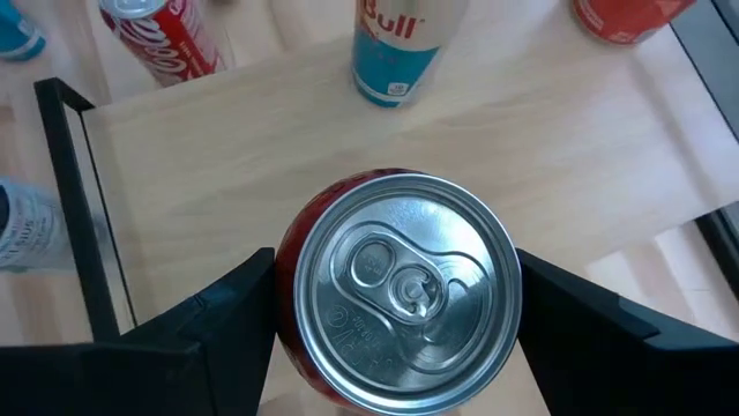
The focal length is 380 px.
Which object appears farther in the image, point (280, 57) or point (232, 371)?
point (280, 57)

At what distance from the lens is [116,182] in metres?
0.219

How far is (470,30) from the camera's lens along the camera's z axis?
260mm

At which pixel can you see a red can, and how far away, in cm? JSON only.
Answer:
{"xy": [398, 301], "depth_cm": 8.8}

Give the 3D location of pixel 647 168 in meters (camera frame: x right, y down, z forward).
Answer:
(0.189, -0.024, 0.249)

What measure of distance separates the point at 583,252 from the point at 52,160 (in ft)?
0.997

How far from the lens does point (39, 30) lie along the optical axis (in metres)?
0.386

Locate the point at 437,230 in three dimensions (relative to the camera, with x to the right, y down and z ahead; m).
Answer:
(0.017, 0.007, 0.093)

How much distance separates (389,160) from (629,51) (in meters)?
0.196

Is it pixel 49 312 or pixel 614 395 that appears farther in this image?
pixel 49 312

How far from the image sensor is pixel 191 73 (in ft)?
1.108

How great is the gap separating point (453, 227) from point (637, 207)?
8.50 inches

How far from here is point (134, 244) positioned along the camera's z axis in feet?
0.699

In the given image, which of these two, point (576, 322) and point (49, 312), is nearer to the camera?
point (576, 322)

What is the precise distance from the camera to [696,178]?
0.250 metres

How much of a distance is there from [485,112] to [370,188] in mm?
185

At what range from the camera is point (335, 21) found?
419mm

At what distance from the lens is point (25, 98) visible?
14.63 inches
